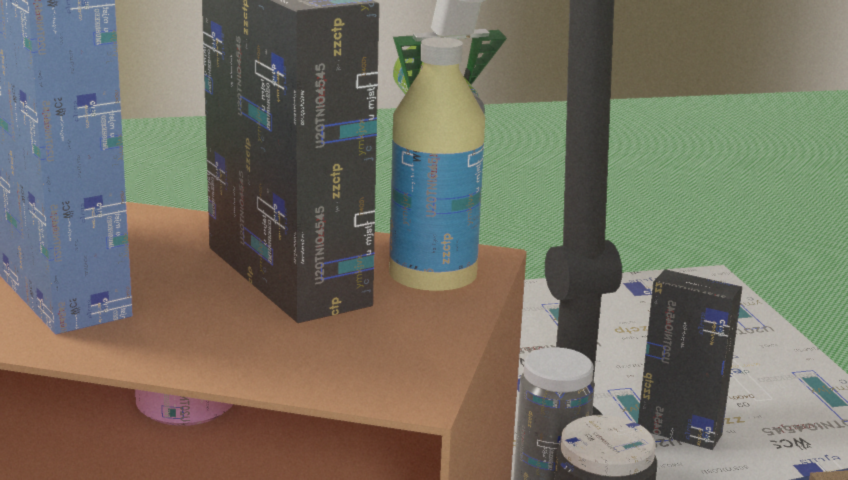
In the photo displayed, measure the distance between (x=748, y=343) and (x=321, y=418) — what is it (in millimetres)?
668

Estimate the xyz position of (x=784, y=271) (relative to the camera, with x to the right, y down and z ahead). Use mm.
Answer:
(1119, 98, 4106)

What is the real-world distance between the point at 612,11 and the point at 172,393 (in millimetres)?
562

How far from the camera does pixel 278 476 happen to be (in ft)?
3.289

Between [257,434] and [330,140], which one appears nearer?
[330,140]

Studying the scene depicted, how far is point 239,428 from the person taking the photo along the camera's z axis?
3.496 ft

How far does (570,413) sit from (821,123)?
4708 mm

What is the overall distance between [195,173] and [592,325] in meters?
3.636

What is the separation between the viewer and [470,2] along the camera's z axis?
57.08 inches

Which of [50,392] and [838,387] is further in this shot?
[838,387]

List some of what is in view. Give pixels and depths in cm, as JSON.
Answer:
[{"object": "bottle", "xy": [436, 175], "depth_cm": 95.8}, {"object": "box", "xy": [689, 357], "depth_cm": 131.1}]

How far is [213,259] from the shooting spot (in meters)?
1.033

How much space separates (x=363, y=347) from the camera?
90.3cm

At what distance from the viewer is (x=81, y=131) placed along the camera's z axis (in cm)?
86.5

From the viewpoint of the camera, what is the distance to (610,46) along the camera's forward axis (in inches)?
46.88

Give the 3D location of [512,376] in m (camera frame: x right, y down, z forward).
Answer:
(0.072, 0.111, 1.075)

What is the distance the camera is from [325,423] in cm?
107.7
